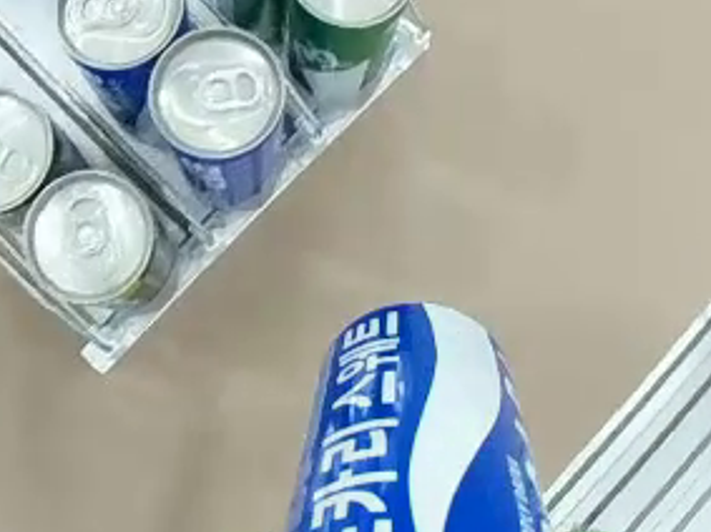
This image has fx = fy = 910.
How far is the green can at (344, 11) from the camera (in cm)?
36.9
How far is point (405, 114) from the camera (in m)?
0.49
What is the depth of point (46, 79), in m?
0.45
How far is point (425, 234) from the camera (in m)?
0.49
